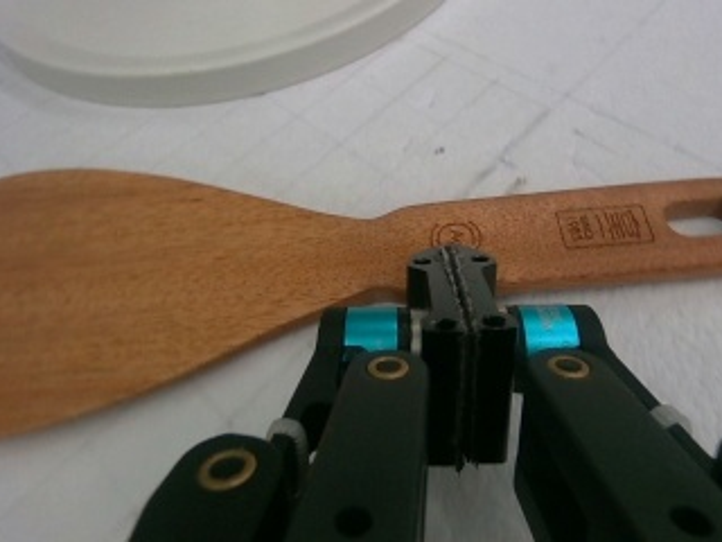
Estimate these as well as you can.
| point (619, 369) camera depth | 71 millimeters |
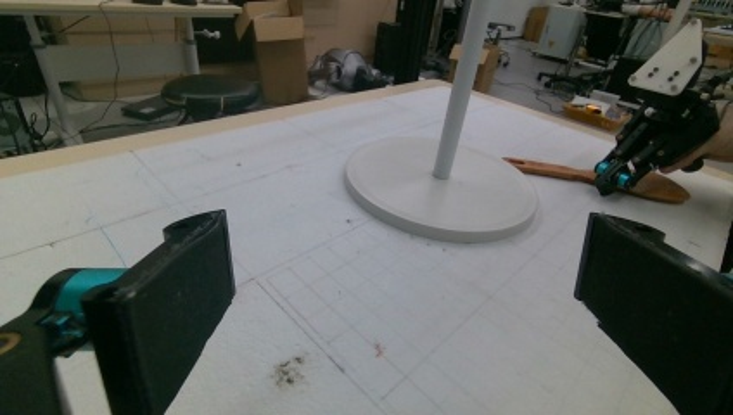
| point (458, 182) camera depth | 410 millimeters |
